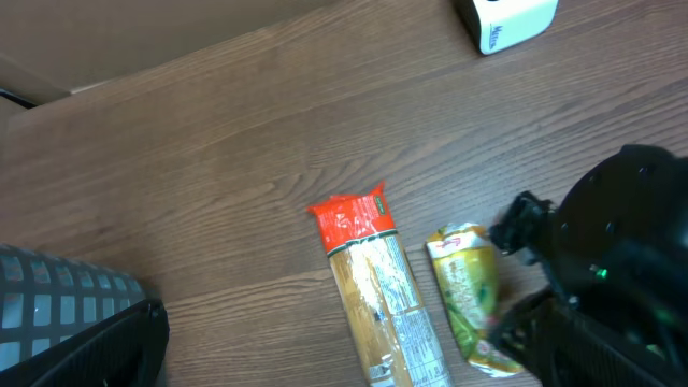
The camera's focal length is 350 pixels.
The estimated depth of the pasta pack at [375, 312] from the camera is 35 cm.
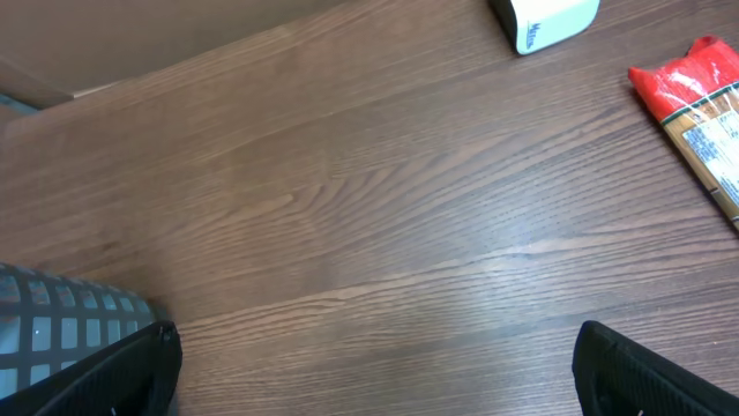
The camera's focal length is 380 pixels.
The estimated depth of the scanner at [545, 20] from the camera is 39 cm.
